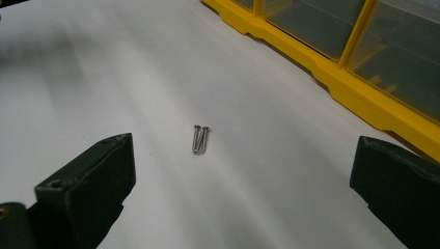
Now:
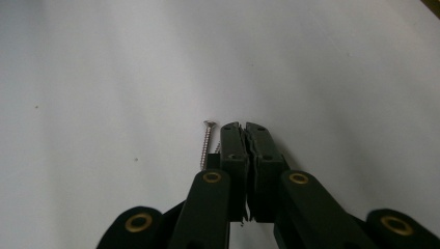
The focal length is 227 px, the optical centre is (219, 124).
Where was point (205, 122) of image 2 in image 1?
[194, 126]
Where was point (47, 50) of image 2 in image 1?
[91, 108]
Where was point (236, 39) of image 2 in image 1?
[204, 87]
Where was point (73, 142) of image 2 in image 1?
hidden
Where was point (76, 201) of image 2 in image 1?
hidden
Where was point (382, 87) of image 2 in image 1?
[282, 97]
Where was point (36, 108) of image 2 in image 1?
[88, 139]
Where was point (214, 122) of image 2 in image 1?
[198, 127]
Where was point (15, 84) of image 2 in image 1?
[72, 129]
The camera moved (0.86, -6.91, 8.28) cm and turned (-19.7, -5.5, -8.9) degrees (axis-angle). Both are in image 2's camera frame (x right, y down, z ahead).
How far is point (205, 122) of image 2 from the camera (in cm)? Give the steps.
Same point in image 1: (194, 126)
Lens distortion: small
With the camera's turn undone = (194, 126) rotated by (19.7, 5.5, 8.9) degrees = (222, 43)
Shift in y = 43 − 122 = -79 px
Pixels from centre = 43 − 124 = -81 px
Depth = (focal length × move down − pixels from centre × move ahead) / shift = (227 × (-6.91) − (-81) × 8.28) / (-79) = (-1568.57 − (-670.68)) / (-79) = -897.89 / (-79) = 11.4 cm
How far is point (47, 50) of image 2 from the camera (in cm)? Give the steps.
Same point in image 1: (91, 108)
Lens distortion: small
With the camera's turn undone = (91, 108) rotated by (19.7, 5.5, 8.9) degrees = (118, 8)
Shift in x = 118 − 47 = 71 px
Pixels from centre = 118 − 219 = -101 px
Depth = (focal length × move right − pixels from centre × move ahead) / shift = (227 × 0.86 − (-101) × 8.28) / 71 = (195.22 − (-836.28)) / 71 = 1031.5 / 71 = 14.5 cm
